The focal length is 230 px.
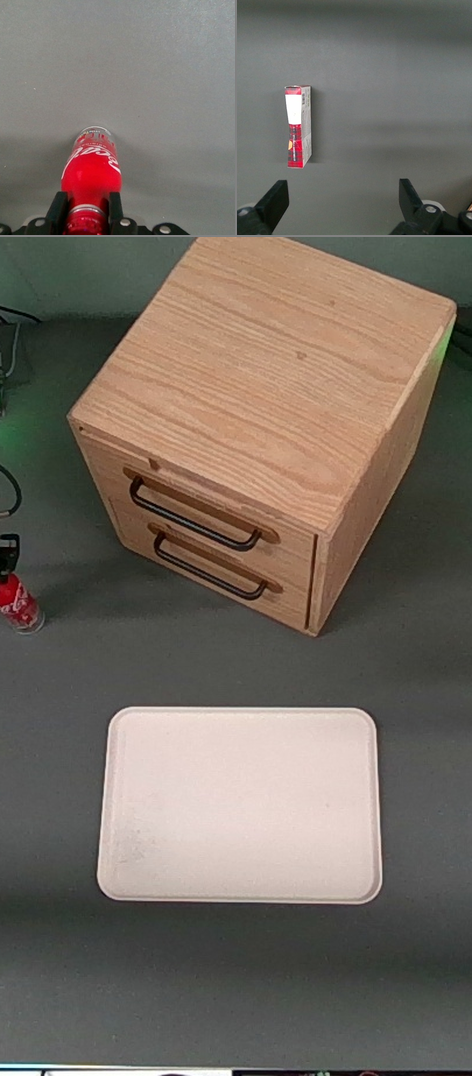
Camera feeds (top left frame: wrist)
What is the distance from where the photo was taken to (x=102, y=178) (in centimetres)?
15.6

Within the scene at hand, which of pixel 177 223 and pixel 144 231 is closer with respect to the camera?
pixel 144 231

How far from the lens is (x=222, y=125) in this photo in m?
0.308

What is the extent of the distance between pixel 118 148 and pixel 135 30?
14.6 cm

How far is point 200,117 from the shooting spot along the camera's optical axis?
0.995 feet

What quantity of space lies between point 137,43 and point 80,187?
0.641 feet

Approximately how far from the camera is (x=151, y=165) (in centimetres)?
31.0

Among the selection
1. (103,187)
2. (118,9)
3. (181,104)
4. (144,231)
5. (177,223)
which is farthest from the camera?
(177,223)

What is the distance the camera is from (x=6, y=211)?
30.5 centimetres

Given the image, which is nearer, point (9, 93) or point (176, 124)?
point (9, 93)

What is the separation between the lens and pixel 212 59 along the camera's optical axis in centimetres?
29.1

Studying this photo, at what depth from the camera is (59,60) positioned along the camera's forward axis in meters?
0.276

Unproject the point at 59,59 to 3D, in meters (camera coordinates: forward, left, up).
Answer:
(0.276, 0.071, 0.070)

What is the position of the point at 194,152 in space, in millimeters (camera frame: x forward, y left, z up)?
(311, -102, -47)

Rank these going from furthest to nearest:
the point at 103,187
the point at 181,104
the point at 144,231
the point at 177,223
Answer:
the point at 177,223
the point at 181,104
the point at 103,187
the point at 144,231

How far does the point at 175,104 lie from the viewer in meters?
0.298

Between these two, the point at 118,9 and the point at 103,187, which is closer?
the point at 103,187

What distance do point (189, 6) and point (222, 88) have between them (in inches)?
4.14

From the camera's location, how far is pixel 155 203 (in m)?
0.320

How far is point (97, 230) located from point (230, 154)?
0.844 feet

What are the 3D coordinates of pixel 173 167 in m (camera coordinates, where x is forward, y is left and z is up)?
(0.313, -0.074, -0.067)

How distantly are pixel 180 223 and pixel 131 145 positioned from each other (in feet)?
0.456

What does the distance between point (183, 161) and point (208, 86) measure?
0.102 meters
